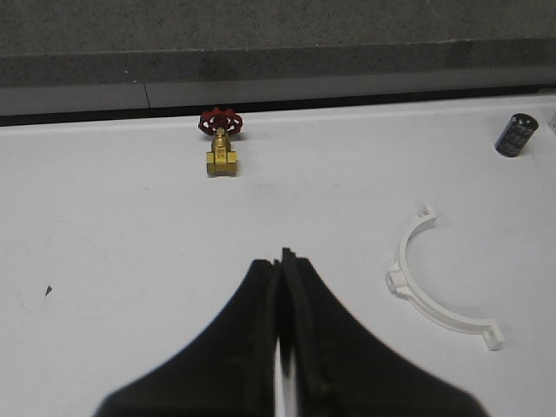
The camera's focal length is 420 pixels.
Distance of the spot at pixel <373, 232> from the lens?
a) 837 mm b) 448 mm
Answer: b) 448 mm
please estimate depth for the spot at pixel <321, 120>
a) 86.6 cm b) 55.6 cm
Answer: b) 55.6 cm
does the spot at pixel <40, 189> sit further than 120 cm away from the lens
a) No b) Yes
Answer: a) No
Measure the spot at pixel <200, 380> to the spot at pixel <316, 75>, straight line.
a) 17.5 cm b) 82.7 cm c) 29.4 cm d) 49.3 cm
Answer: d) 49.3 cm
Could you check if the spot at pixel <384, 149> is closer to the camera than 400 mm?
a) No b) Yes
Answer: a) No
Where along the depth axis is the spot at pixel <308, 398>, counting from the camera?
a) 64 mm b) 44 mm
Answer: a) 64 mm
